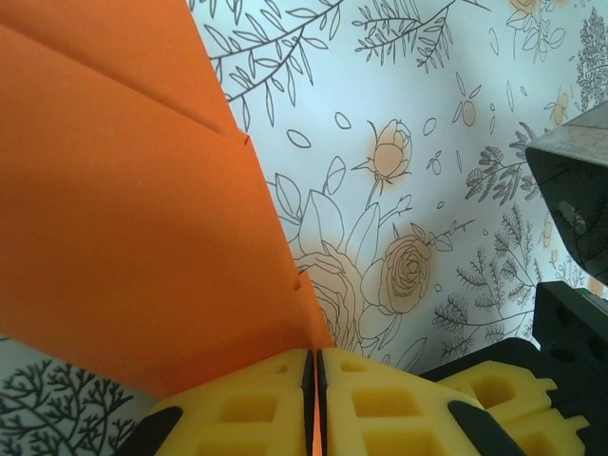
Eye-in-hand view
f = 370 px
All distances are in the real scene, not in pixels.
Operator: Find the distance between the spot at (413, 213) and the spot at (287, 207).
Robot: 2.0 inches
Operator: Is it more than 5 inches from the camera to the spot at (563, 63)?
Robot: yes
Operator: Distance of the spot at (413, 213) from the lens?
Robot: 4.8 inches
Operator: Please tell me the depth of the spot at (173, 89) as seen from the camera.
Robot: 2.7 inches
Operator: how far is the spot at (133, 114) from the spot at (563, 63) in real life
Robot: 8.5 inches
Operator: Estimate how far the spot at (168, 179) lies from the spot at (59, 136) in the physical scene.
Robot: 0.7 inches
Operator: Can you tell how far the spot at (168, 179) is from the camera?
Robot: 2.7 inches
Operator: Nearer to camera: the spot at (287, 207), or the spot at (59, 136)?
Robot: the spot at (59, 136)
